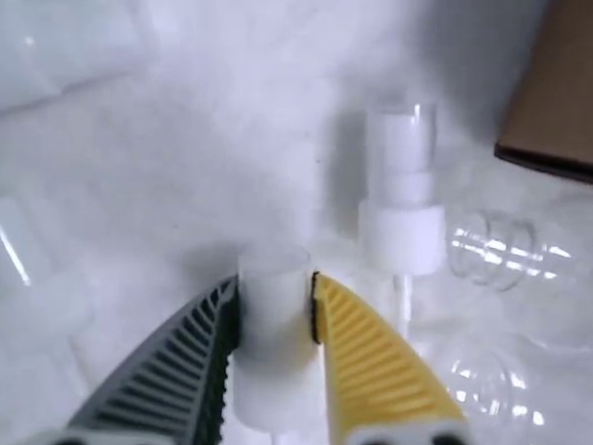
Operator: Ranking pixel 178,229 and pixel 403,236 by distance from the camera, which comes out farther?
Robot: Pixel 178,229.
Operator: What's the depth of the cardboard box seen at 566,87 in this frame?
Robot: 129 mm.
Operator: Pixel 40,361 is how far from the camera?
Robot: 146 mm.
